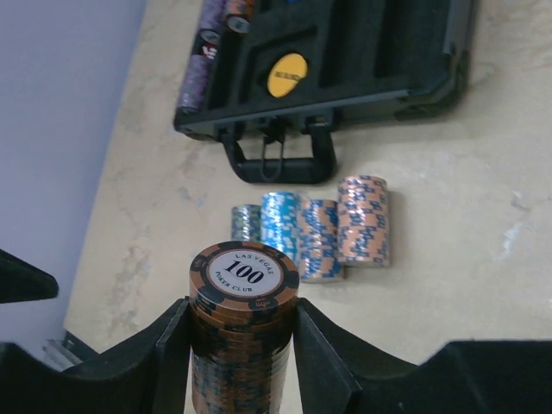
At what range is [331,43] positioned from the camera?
0.343 m

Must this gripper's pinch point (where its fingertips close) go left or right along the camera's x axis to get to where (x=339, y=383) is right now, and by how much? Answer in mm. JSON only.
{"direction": "right", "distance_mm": 24}

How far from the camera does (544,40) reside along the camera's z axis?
28.0cm

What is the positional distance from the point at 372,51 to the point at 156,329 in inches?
11.13

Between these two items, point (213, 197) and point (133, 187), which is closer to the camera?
point (213, 197)

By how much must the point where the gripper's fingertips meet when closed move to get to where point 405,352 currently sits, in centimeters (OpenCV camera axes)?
(11.0, 7.1, 14.0)

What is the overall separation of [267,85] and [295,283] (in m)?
0.314

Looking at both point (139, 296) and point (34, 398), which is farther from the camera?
point (139, 296)

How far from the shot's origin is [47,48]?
0.647 metres

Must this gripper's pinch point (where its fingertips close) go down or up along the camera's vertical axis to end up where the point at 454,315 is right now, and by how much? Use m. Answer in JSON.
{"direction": "down", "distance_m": 0.039}

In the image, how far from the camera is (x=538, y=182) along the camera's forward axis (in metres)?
0.260

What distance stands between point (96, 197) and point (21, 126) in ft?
0.576

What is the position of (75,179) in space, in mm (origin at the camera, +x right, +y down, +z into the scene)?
(-384, -52, 688)

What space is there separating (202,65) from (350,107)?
0.221m

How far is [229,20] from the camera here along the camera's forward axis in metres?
0.429

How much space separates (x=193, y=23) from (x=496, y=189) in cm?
53.6

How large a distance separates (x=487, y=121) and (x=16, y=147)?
68.8cm

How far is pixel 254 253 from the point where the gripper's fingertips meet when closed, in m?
0.020

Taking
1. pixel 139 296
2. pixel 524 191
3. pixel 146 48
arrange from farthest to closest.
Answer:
1. pixel 146 48
2. pixel 139 296
3. pixel 524 191

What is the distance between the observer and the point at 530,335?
0.242 m

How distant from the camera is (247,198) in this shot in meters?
0.431

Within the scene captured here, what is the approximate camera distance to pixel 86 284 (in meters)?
0.642

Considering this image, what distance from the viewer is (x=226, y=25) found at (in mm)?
448

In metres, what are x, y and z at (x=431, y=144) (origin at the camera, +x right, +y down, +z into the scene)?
(0.125, -0.051, 0.313)

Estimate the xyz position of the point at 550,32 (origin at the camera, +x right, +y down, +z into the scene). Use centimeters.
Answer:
(19.4, -12.4, 27.9)

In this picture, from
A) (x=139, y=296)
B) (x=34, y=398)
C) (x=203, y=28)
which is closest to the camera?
(x=34, y=398)

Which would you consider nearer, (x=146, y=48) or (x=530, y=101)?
(x=530, y=101)
